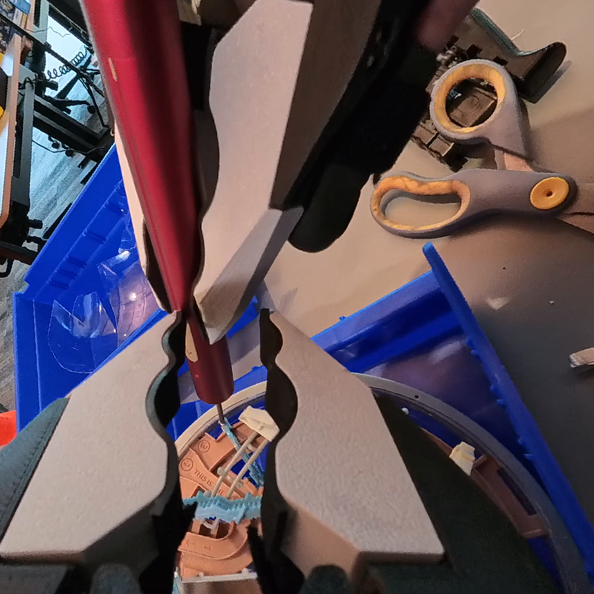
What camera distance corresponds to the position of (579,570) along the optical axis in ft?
0.588

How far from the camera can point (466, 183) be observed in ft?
0.942

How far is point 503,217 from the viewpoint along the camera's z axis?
0.287 meters

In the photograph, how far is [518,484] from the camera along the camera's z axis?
20.3cm

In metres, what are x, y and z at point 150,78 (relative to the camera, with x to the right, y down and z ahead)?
(-0.034, -0.047, 0.094)

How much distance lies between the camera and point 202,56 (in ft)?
0.399

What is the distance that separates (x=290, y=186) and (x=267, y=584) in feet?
0.419

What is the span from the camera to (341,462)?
0.250ft

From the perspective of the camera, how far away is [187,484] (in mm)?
216

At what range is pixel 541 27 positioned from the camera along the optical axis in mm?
314

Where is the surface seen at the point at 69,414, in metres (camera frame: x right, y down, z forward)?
(-0.050, 0.026, 0.078)

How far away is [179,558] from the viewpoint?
0.190 meters

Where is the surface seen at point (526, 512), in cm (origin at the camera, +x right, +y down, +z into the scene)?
(10.4, 10.3, 20.0)
